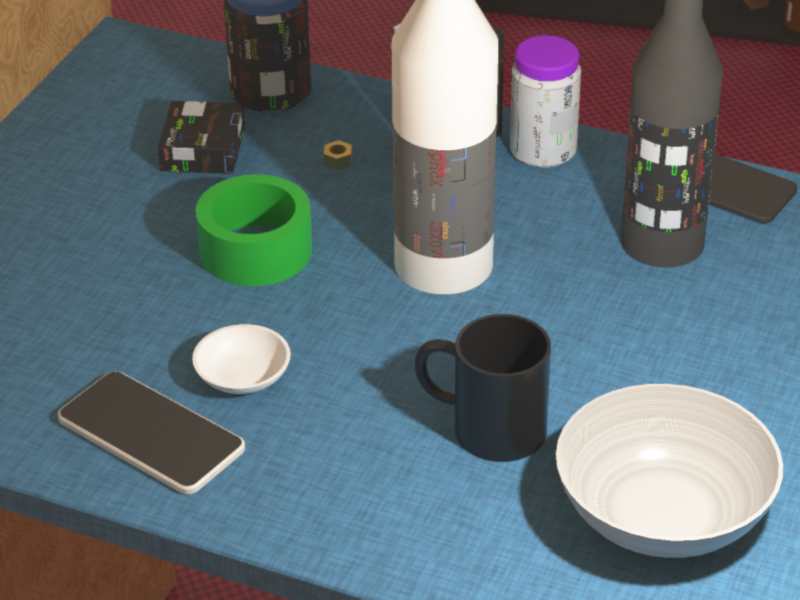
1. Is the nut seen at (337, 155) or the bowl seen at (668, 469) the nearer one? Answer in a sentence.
The bowl is in front.
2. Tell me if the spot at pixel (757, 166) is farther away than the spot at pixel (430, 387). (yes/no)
yes
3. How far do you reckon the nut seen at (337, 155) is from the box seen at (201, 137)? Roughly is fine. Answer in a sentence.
My estimate is 13 centimeters.
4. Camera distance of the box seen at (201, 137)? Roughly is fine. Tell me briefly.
Around 197 centimeters.
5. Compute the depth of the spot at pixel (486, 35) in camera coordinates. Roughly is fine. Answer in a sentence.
Its depth is about 170 centimeters.
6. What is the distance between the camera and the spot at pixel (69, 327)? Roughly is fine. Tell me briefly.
About 181 centimeters from the camera.
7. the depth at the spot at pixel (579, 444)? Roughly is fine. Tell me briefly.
163 centimeters, roughly.
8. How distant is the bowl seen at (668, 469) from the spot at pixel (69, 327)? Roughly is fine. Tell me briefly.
Just about 53 centimeters.
